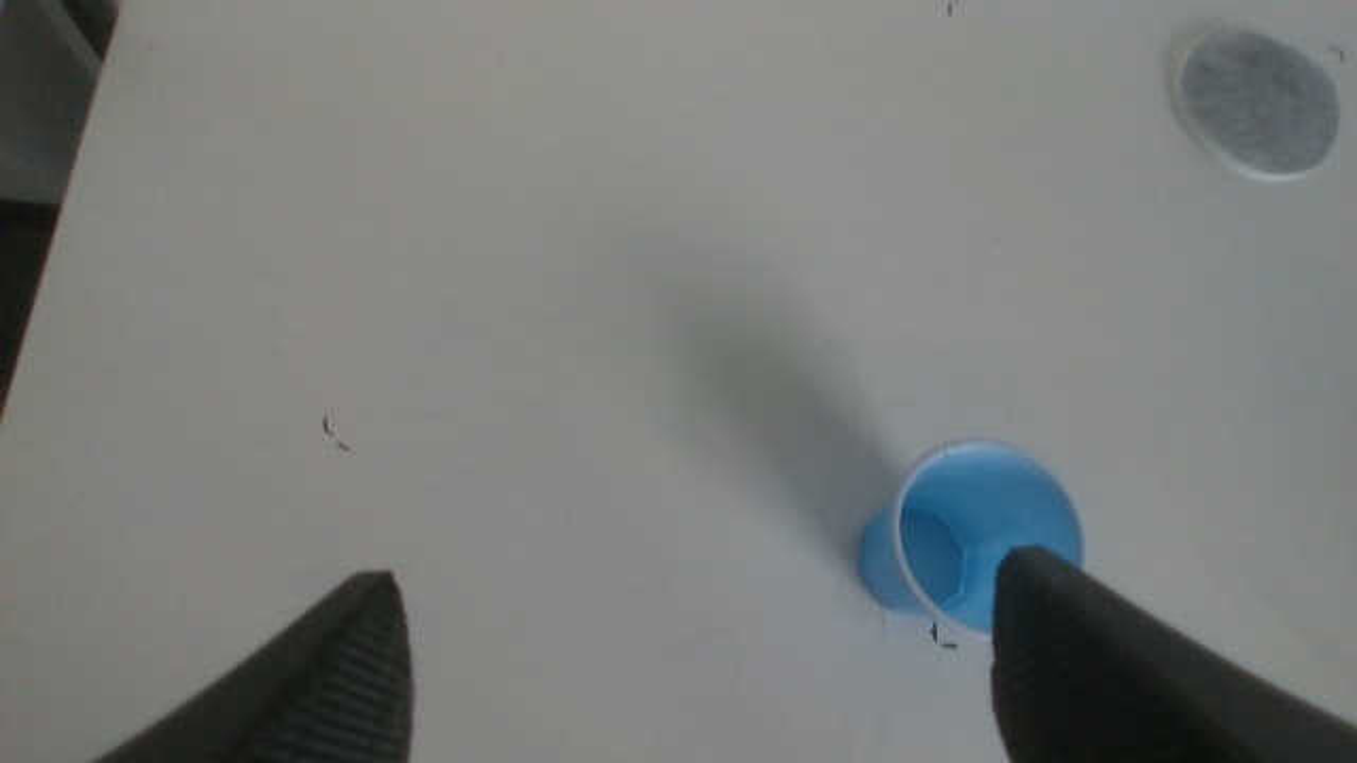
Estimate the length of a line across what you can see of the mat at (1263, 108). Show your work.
True size ≈ 9.8 cm
Edge pixels: (1168, 64), (1334, 141)
Apparent size = √((1334 - 1168)² + (141 - 64)²) = 183 px
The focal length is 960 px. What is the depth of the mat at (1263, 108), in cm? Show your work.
Depth = focal length · true size / apparent size = 960 · 9.8 / 183 = 51.4 cm
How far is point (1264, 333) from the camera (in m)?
0.47
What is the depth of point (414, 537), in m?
0.38
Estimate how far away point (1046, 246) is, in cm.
46.2
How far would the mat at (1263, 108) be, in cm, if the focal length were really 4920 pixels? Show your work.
Depth = focal length · true size / apparent size = 4920 · 9.8 / 183 = 263.5 cm
